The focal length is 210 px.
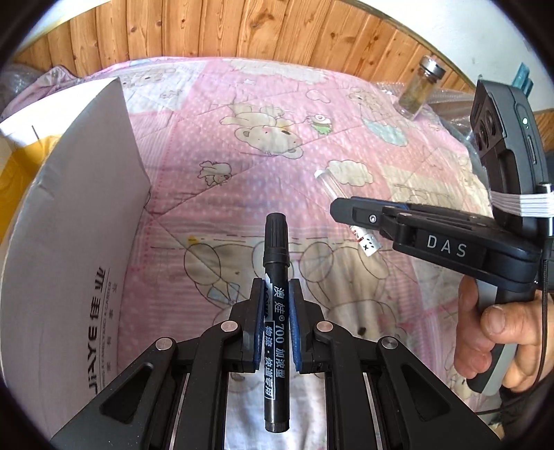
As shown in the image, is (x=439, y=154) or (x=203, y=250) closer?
(x=203, y=250)

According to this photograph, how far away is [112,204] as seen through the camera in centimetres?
11.6

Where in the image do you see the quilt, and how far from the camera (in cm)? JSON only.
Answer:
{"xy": [249, 180], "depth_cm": 21.2}

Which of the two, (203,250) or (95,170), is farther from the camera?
(203,250)

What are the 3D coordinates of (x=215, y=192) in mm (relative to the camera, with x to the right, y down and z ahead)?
(-56, -36, 198)

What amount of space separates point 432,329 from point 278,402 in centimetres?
20.5

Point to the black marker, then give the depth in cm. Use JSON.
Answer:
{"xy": [275, 298], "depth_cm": 10.8}

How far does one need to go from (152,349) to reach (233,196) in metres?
0.159

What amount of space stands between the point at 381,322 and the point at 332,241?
94mm

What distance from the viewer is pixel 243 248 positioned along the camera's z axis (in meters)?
0.179

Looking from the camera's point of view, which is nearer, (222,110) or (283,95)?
(222,110)

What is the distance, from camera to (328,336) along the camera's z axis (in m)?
0.073

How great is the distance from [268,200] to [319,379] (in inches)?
6.61

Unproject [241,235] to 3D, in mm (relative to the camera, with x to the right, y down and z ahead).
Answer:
(-28, 5, 184)

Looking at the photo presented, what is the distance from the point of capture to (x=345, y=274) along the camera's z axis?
186 mm

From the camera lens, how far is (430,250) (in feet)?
0.244

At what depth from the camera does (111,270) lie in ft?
0.380

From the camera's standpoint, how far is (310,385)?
0.135 meters

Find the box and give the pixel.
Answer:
(69,249)

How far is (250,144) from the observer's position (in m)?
0.237
